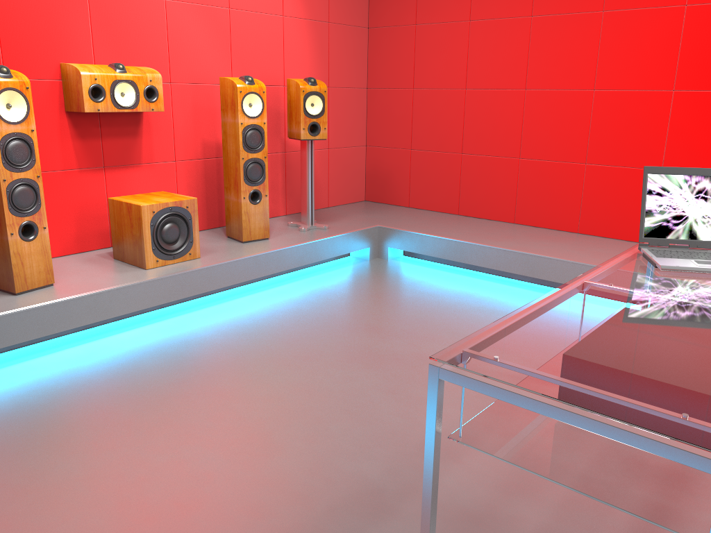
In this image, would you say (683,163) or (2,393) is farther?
(683,163)

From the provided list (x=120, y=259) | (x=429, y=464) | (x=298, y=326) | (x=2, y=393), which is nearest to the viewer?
(x=429, y=464)

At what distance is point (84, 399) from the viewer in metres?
2.48

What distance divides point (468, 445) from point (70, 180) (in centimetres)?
310

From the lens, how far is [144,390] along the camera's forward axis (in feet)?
8.39

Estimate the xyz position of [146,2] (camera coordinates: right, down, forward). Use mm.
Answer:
(-1272, -1606, 3742)

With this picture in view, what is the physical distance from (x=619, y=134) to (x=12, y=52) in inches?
146

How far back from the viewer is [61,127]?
3495mm

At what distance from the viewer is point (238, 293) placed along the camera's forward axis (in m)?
3.82

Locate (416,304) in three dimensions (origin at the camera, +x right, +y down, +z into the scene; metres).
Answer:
(0.36, 0.23, 3.66)

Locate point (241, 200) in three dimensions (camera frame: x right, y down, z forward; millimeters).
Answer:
(-731, -424, 3941)

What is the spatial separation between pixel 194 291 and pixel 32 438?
136cm

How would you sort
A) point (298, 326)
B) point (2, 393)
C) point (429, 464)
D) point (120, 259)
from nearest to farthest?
point (429, 464) < point (2, 393) < point (298, 326) < point (120, 259)

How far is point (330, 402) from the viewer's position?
2477 mm

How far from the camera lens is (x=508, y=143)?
4.67 metres

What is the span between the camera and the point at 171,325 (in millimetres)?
3267

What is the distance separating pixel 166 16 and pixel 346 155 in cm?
198

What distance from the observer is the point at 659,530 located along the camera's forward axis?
1772mm

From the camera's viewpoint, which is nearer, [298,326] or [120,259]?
[298,326]

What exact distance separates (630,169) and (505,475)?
2853mm

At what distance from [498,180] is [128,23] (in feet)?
9.24

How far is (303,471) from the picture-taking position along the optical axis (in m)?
2.02

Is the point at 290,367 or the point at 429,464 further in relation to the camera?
the point at 290,367
